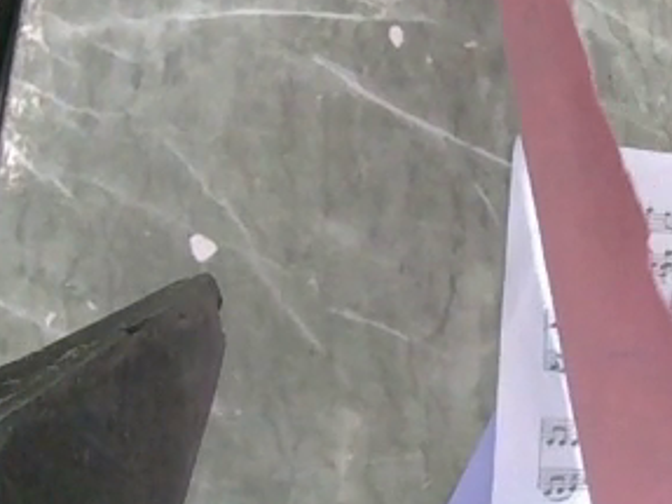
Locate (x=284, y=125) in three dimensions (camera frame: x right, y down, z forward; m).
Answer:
(-0.018, -0.047, 0.384)

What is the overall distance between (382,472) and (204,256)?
10.0 centimetres

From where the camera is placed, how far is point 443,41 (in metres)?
0.388

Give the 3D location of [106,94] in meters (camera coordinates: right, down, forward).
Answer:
(-0.080, -0.057, 0.384)

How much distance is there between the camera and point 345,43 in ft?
1.273

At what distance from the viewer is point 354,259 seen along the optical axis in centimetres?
38.1

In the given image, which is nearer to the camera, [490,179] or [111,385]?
[111,385]

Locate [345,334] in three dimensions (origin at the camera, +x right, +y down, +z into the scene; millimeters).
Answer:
(5, 29, 378)

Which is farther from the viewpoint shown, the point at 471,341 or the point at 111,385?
the point at 471,341

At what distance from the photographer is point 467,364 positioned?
1.242 feet

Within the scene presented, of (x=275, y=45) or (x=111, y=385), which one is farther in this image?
(x=275, y=45)

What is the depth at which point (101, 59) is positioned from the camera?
38.5 cm

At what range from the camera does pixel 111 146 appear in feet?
1.252

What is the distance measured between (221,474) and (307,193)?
10.3 cm

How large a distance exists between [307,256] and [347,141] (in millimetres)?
45

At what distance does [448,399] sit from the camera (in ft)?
1.237

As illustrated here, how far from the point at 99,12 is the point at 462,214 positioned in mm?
151

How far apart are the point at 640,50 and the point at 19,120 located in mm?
233

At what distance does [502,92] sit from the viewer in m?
0.386

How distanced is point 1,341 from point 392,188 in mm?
142

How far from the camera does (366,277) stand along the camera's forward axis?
14.96 inches
